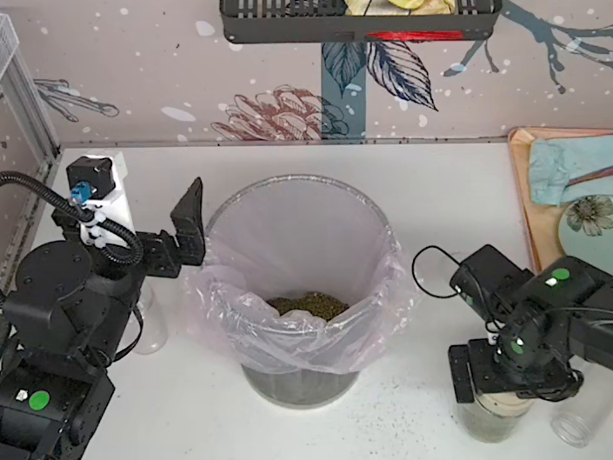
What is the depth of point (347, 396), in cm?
91.0
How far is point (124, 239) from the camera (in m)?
0.56
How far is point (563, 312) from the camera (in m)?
0.56
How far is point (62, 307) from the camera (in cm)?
47.3
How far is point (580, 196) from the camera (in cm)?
112.7
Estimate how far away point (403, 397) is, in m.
0.91
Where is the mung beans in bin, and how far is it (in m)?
(318, 304), 0.990 m
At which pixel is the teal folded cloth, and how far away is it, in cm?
(566, 169), 118.7 cm
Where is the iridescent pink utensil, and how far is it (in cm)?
(579, 179), 116.7 cm
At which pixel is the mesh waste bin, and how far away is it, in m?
(296, 389), 0.847 m
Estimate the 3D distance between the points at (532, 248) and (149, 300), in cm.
62.7
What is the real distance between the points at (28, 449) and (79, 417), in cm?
4.1
